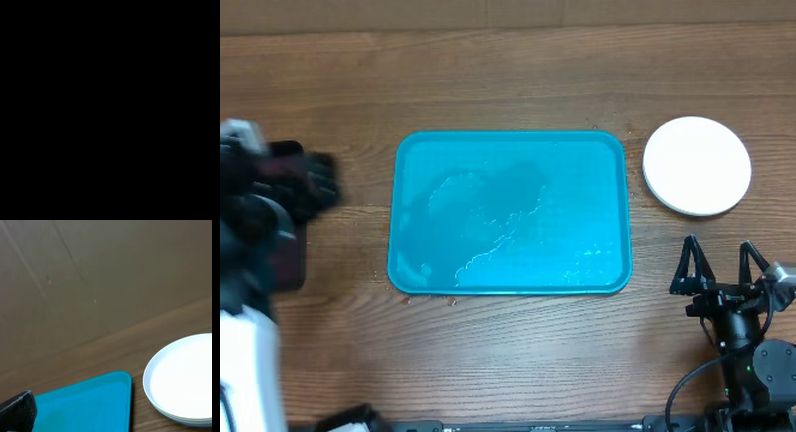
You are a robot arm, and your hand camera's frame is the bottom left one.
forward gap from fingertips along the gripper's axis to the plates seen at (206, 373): 20.1 centimeters
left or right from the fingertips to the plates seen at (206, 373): Right
